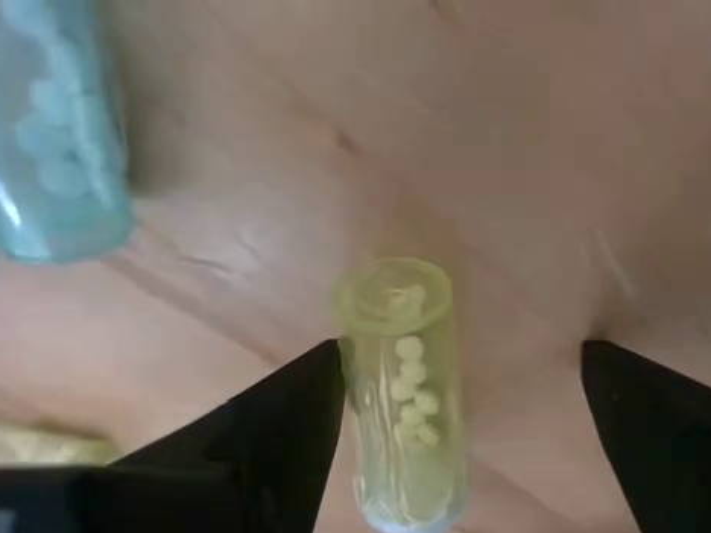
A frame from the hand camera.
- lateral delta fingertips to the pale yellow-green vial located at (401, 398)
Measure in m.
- It's 0.015 metres left.
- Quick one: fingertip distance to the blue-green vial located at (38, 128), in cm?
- About 8.7 centimetres from the blue-green vial located at (38, 128).
